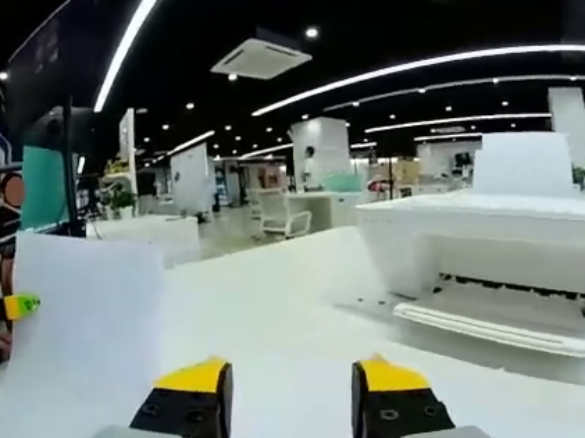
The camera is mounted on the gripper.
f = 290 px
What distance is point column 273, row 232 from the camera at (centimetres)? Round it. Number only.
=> 374
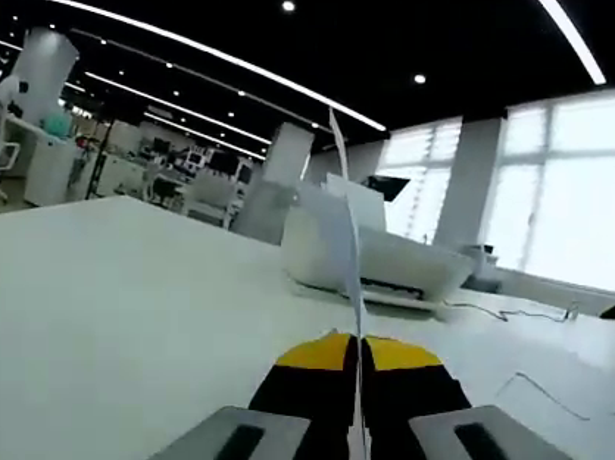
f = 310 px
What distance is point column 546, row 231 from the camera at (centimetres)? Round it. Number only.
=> 209
